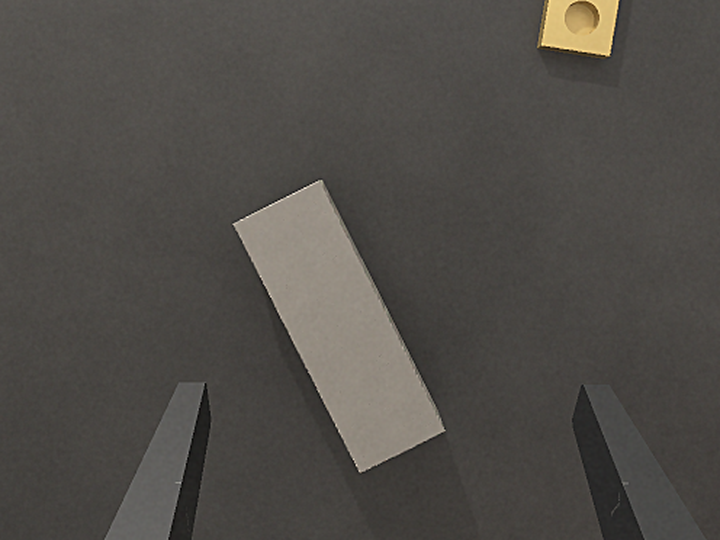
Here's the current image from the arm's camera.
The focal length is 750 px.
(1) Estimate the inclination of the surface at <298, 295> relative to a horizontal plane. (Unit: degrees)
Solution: 0 degrees
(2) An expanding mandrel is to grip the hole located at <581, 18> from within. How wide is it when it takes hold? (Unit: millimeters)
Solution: 18 mm
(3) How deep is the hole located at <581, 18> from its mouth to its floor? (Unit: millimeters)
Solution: 8 mm
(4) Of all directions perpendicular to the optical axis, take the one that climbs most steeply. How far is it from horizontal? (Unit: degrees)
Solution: 7 degrees
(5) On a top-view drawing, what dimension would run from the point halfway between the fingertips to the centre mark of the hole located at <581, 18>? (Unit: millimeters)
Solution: 166 mm
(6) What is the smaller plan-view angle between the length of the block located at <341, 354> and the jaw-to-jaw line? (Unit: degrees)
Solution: 63 degrees
